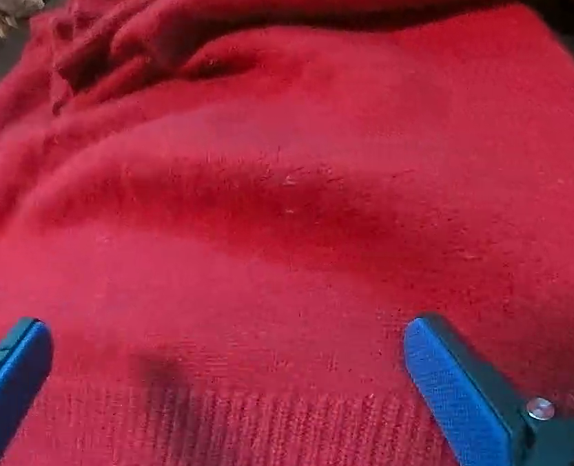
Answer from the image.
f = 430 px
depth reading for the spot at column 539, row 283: 4.1 inches.
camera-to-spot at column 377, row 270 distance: 4.9 inches.
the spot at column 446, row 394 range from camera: 3.3 inches.
